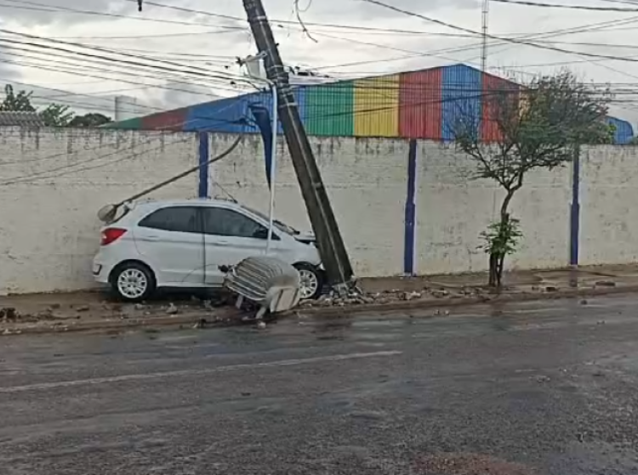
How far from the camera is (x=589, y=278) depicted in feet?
64.3

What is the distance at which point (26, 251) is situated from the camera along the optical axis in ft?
52.3

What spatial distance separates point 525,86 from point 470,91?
20.7 metres

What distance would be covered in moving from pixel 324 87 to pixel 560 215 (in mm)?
21138

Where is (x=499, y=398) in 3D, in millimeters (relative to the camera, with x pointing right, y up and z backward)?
(1599, -1430, -8320)

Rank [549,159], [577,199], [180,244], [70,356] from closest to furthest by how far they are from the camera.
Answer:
1. [70,356]
2. [180,244]
3. [549,159]
4. [577,199]

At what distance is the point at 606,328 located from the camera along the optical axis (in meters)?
12.9

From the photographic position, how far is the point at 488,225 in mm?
20141

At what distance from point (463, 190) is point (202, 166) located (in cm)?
588

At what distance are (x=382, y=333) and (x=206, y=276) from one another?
12.7 feet

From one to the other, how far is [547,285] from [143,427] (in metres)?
12.6

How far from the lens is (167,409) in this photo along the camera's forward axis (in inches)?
308

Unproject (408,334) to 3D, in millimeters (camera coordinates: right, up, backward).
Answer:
(1178, -1273, -12344)

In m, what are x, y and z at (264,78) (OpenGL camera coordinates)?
(-0.91, 2.67, -15.77)

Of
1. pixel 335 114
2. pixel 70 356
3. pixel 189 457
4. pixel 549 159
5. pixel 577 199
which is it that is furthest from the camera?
pixel 335 114

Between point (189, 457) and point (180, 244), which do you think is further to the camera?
point (180, 244)

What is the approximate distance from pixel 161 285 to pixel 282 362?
5426mm

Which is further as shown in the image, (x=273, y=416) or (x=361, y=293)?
(x=361, y=293)

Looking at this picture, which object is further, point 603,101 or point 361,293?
point 603,101

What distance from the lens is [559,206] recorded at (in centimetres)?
2116

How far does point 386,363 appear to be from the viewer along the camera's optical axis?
10055 mm

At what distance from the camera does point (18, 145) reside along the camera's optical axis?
1572cm

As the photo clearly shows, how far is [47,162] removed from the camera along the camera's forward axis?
16.0m
